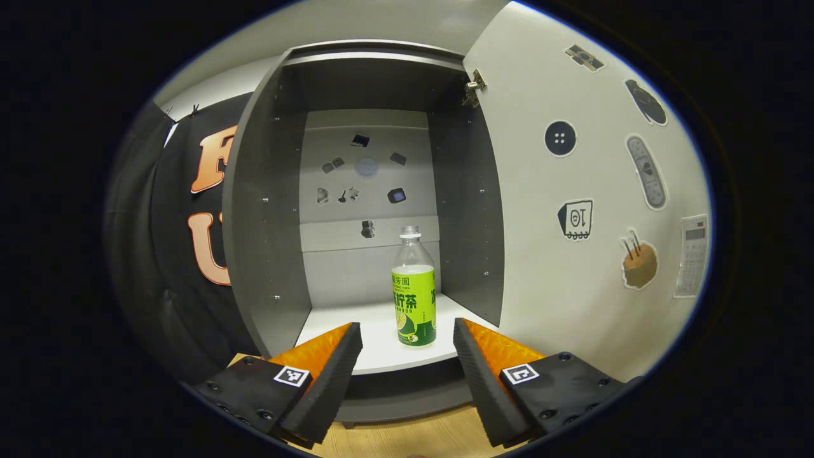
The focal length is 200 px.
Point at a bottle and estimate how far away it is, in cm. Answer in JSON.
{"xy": [414, 266], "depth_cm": 26.1}
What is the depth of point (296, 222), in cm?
42.4
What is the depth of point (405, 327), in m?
0.261
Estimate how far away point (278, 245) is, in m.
0.301
